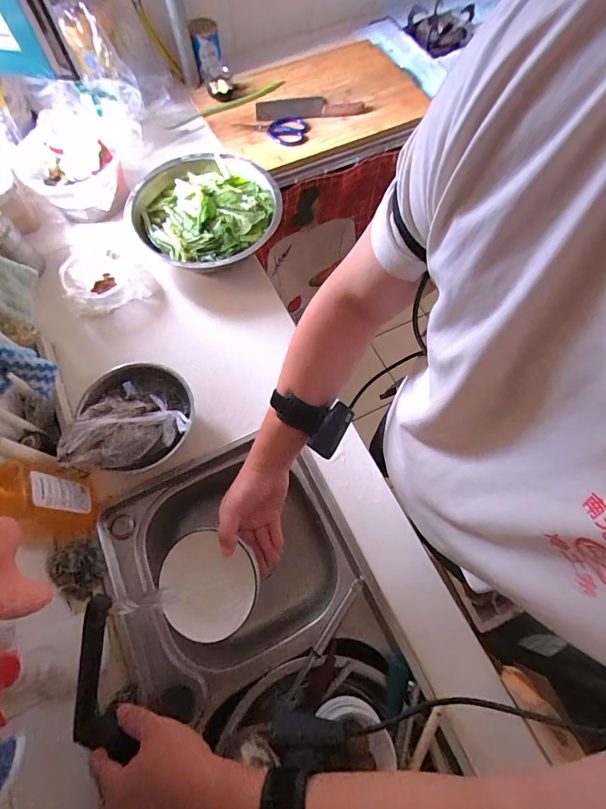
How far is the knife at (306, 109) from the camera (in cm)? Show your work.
Opposite edges: (255, 115), (370, 107)
Actual size across the line of sight ≈ 31.1 cm
Apparent size = √((370 - 255)² + (115 - 107)²) = 115 px
Focal length ≈ 380 px
Distance from the camera = focal length · actual size / apparent size = 380 · 31.1 / 115 = 102.8 cm
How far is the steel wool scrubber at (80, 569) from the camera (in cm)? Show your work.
Opposite edges: (81, 538), (81, 602)
Actual size across the line of sight ≈ 10.4 cm
Apparent size = 602 - 538 = 64 px
Distance from the camera = focal length · actual size / apparent size = 380 · 10.4 / 64 = 61.8 cm
